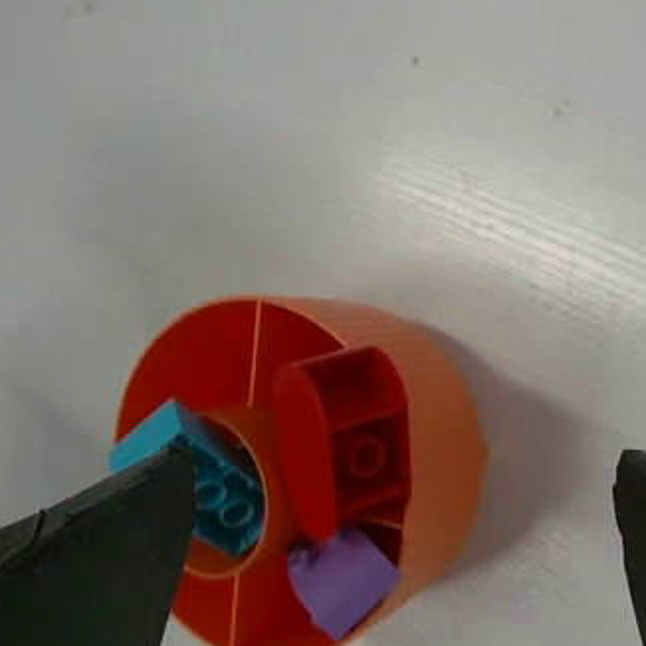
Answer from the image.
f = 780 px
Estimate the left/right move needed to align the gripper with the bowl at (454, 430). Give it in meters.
right by 0.015 meters

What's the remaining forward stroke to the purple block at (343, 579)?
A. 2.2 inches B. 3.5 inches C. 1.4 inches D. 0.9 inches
C

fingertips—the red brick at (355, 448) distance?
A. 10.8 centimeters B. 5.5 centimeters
A

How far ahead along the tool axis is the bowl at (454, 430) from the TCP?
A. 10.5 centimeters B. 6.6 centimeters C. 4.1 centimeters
A

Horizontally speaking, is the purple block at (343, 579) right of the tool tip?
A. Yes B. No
B

